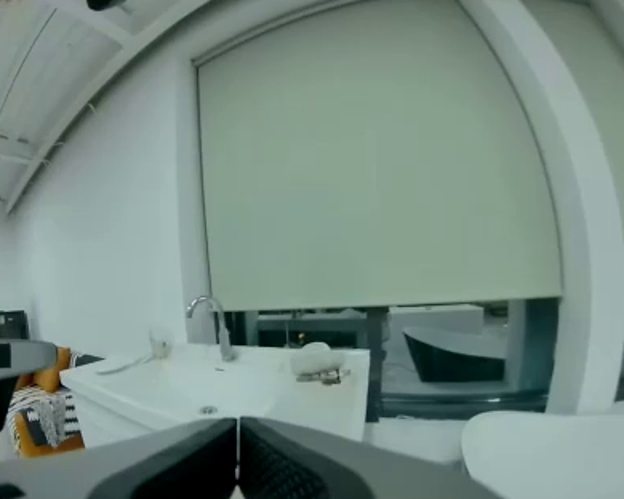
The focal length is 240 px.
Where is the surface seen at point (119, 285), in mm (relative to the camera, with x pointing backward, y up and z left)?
(-1069, -172, 1079)

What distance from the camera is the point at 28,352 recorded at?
0.090 metres

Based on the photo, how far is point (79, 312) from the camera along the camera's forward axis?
1180 mm

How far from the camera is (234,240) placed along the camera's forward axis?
1105mm

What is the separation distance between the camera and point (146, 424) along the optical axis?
367 mm

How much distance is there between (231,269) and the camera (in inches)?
43.21

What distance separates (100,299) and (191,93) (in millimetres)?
1411

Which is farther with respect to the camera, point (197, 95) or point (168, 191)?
point (197, 95)

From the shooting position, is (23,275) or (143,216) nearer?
(143,216)

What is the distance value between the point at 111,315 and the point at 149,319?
1.284 feet

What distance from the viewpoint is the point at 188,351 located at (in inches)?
34.24

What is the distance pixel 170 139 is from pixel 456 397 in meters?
1.889

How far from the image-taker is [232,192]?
1.133 meters

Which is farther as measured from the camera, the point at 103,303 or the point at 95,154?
the point at 95,154

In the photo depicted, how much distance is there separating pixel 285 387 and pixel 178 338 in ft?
2.080

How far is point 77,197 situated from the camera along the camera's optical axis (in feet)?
4.244

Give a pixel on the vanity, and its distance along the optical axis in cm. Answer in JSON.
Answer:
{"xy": [189, 387], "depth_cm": 63.7}

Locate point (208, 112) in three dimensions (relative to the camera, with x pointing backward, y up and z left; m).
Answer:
(-1.225, 0.799, 0.533)
